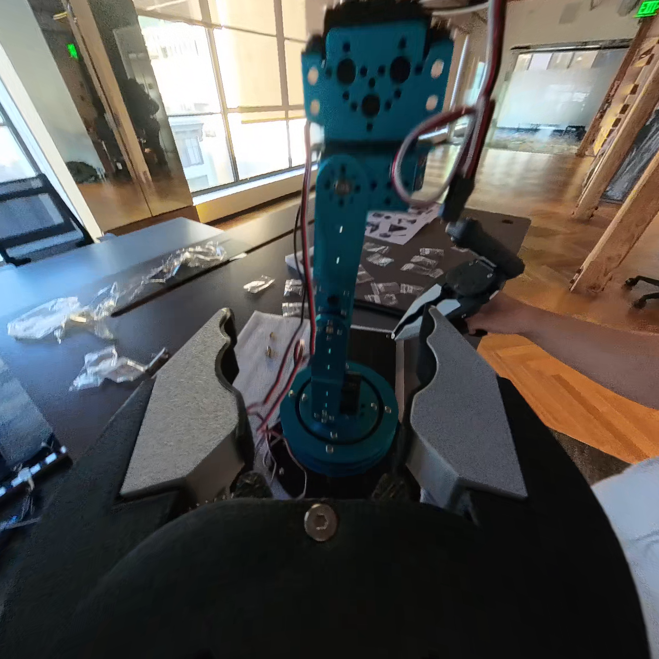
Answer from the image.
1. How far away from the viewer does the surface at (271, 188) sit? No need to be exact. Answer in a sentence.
The surface at (271, 188) lies at roughly 4.34 metres from the camera.
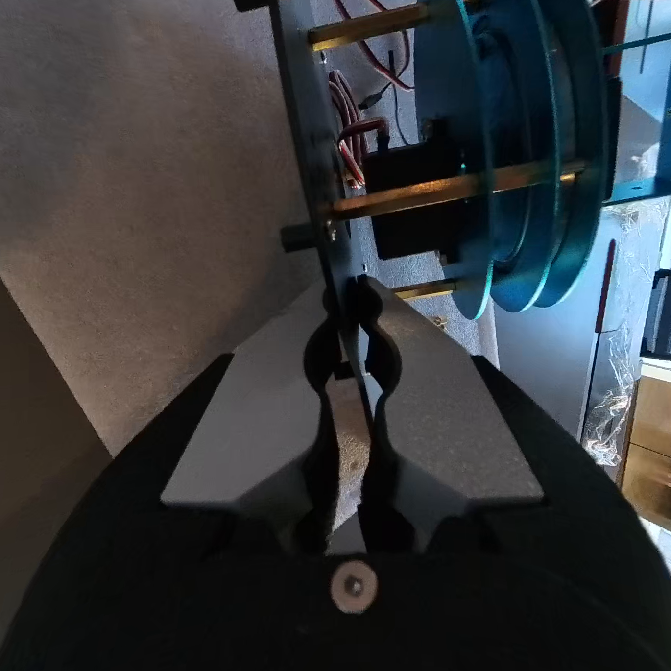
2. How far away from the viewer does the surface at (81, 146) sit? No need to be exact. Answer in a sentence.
The surface at (81, 146) lies at roughly 0.16 metres from the camera.
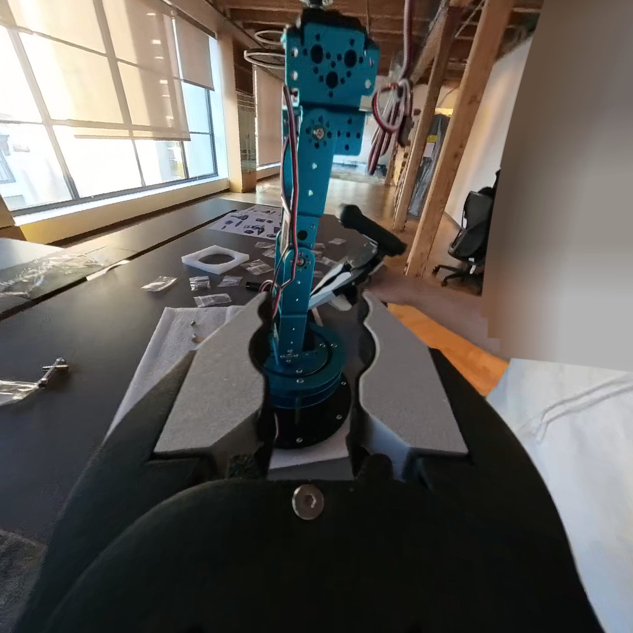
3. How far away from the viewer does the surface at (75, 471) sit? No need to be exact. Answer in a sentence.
The surface at (75, 471) lies at roughly 0.25 metres from the camera.
